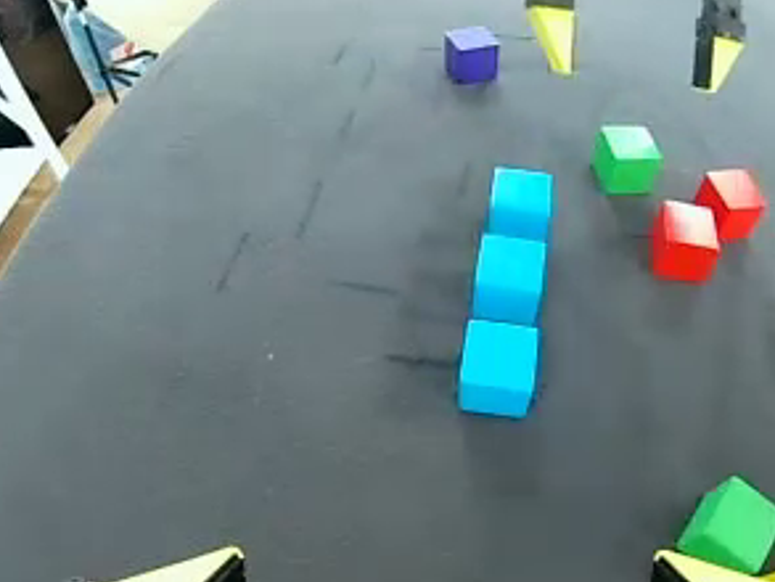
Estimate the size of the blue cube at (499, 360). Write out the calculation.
True size ~ 3.8 cm
Edge pixels: (493, 412), (504, 323)
Size in the image = sqrt((504 - 493)**2 + (412 - 323)**2) = 90 px
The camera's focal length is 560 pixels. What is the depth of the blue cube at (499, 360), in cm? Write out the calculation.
Distance from the camera = focal length * true size / size in the image = 560 * 3.8 / 90 = 23.6 cm
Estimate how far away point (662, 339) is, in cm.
26.7
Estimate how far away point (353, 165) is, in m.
0.32
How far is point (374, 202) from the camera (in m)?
0.31
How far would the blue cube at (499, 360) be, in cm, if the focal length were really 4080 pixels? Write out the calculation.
Distance from the camera = focal length * true size / size in the image = 4080 * 3.8 / 90 = 172.3 cm
